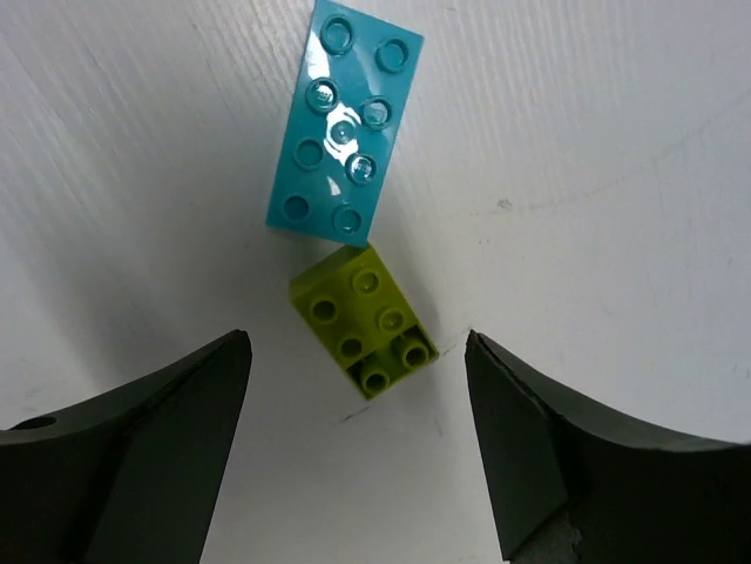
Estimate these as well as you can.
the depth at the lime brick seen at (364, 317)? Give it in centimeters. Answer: 15.2 cm
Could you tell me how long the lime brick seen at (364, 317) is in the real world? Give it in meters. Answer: 0.050 m
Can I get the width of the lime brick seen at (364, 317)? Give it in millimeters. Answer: 31 mm
